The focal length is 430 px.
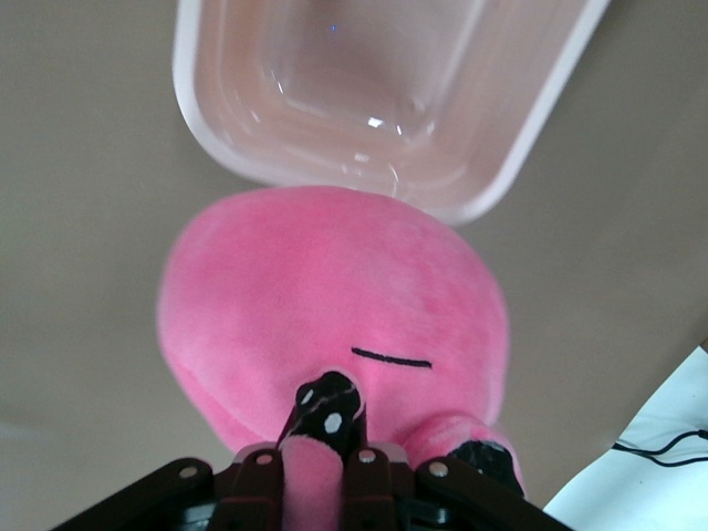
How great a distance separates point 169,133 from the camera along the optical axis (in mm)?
405

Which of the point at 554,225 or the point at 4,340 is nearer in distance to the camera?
the point at 554,225

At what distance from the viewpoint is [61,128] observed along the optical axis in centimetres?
39.9

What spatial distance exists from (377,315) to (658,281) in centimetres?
48.7

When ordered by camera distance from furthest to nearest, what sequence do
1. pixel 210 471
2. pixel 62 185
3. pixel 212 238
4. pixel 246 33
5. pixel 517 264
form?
pixel 517 264 > pixel 62 185 > pixel 246 33 > pixel 212 238 > pixel 210 471

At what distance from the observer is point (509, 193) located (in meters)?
0.449

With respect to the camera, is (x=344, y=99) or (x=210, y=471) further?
(x=344, y=99)

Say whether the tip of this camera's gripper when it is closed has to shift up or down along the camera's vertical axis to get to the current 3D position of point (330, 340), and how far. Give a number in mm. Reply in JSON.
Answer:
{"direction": "up", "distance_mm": 30}

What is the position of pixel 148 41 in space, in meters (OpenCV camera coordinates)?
(-0.179, -0.195, 0.366)

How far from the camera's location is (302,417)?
123 millimetres

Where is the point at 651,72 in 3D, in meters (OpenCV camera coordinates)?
(0.274, -0.181, 0.395)

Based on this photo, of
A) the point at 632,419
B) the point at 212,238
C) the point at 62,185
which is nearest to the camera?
the point at 212,238

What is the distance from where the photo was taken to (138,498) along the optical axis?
0.100 m

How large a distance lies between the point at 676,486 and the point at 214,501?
91.0 cm

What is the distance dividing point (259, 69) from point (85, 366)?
1.442 ft

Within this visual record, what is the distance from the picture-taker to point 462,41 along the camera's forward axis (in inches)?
14.34

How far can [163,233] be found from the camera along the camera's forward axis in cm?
45.7

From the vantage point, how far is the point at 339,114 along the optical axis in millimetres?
386

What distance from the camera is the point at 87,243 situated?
461 millimetres

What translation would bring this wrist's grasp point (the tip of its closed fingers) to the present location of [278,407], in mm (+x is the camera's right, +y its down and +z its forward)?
(-20, -5, 4)

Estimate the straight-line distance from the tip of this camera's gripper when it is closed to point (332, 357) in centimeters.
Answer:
2.5

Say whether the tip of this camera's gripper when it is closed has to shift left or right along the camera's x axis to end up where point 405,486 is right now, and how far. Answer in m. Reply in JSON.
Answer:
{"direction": "right", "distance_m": 0.023}

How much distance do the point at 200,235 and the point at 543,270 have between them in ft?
1.337

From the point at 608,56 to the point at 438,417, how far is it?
39.3 centimetres

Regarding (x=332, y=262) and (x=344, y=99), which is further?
(x=344, y=99)

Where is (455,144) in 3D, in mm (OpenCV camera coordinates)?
(90, -112, 390)

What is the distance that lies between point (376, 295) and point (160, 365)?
463mm
